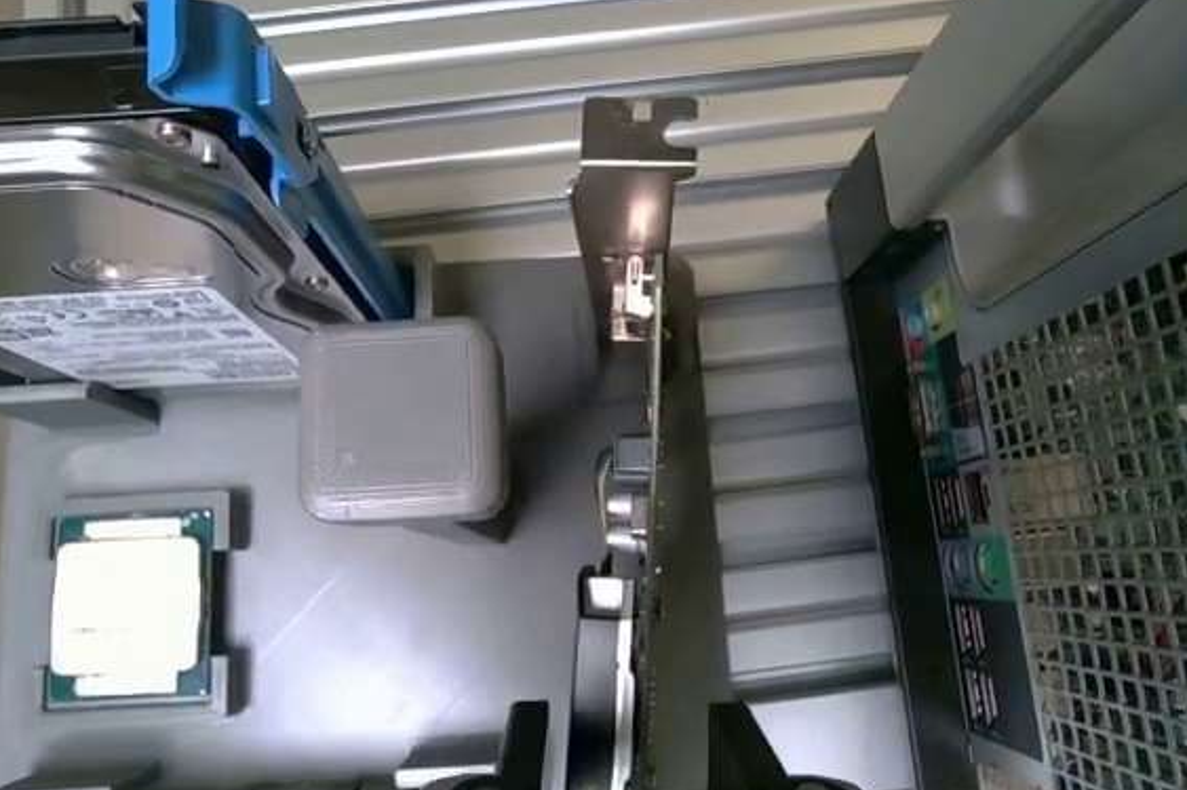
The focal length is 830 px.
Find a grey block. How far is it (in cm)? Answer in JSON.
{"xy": [401, 422], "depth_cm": 11.3}
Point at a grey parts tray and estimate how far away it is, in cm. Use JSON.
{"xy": [424, 702], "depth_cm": 24.1}
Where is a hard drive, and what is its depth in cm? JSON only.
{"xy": [108, 262], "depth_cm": 14.7}
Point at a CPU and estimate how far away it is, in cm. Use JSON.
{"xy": [129, 609], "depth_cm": 23.3}
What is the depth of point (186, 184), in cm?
12.8
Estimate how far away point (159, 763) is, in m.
0.237
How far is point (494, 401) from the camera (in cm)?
11.4
